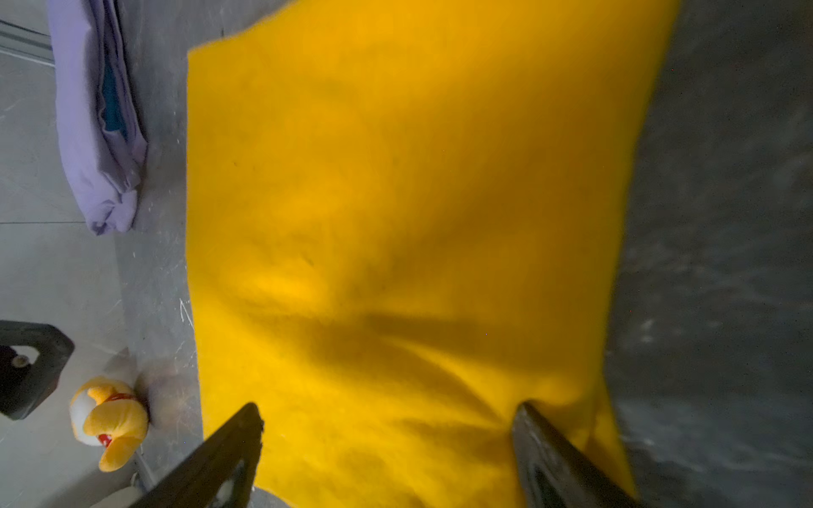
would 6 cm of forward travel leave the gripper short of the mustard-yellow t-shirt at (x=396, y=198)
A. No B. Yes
A
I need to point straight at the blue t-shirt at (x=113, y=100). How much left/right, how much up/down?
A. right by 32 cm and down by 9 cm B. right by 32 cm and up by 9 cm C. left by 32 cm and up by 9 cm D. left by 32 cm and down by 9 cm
C
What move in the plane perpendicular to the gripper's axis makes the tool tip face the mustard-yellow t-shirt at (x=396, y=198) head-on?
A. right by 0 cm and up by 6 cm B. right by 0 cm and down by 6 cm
A
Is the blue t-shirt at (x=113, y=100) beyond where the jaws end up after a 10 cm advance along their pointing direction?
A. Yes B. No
A
